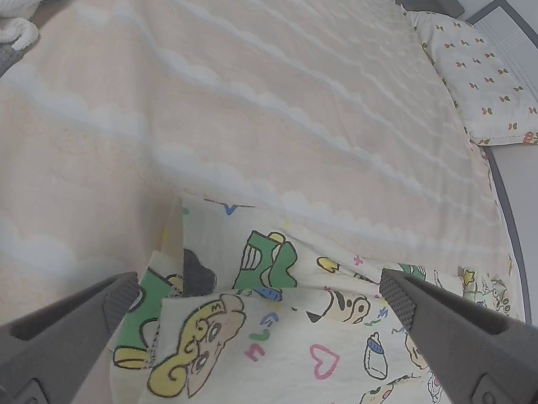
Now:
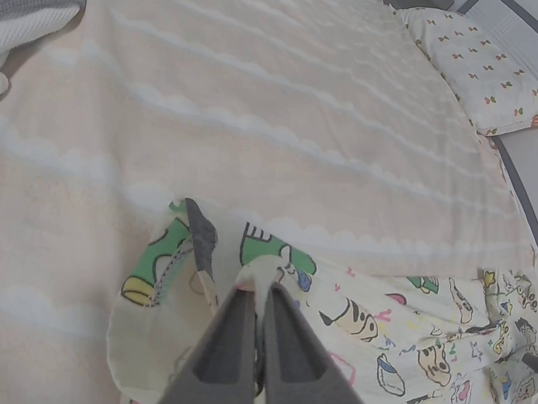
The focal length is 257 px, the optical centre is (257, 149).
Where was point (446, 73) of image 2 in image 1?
[447, 79]
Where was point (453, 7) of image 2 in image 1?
[462, 16]
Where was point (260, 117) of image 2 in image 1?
[278, 96]
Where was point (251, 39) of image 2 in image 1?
[272, 22]
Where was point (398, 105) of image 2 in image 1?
[401, 103]
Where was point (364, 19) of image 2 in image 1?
[376, 16]
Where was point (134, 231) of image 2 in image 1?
[160, 190]
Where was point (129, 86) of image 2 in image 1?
[158, 51]
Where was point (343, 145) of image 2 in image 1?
[349, 133]
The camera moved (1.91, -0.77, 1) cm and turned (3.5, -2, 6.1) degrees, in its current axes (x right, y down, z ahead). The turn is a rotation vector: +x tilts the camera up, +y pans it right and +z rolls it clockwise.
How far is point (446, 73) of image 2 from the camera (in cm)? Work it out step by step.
Same point in image 1: (447, 79)
Lens distortion: too large to triangulate
Estimated depth: about 72.3 cm
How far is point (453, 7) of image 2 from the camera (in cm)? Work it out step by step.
Same point in image 1: (462, 16)
Lens distortion: too large to triangulate
Estimated depth: about 102.1 cm
